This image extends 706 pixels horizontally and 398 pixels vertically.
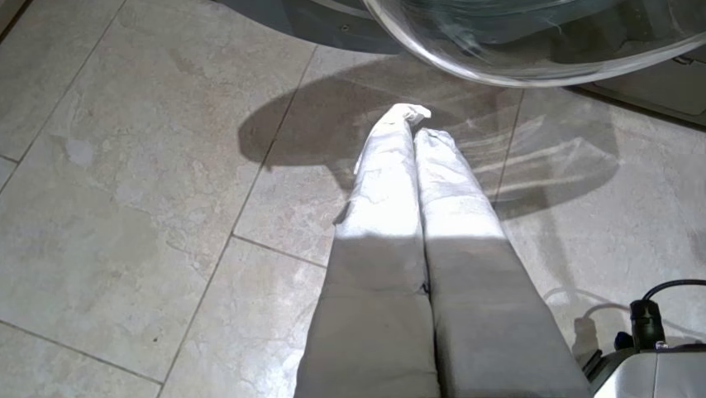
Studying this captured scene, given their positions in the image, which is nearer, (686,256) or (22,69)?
(686,256)

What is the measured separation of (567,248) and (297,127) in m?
0.424

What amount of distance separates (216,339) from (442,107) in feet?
1.523

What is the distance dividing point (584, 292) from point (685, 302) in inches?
5.39

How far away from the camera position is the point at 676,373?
45.0 centimetres

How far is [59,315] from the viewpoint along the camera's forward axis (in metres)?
0.710

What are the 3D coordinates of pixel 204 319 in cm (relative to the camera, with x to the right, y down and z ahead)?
(-19.2, 15.6, 70.7)

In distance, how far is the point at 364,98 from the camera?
82.1 centimetres

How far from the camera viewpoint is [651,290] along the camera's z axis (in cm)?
71.4

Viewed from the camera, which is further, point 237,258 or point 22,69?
point 22,69

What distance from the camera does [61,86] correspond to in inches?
32.49

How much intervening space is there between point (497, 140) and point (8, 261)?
0.707m

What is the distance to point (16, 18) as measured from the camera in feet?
2.836

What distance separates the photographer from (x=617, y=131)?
0.805m

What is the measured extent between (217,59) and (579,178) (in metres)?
0.585

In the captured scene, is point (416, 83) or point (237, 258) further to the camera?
point (416, 83)

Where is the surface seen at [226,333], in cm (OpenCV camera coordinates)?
(-16.3, 17.2, 70.1)

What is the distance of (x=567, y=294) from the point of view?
72.1 cm

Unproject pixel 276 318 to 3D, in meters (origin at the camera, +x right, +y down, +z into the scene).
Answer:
(-0.099, 0.155, 0.708)

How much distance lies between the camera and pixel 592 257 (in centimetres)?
73.8

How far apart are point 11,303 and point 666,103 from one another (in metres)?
0.950
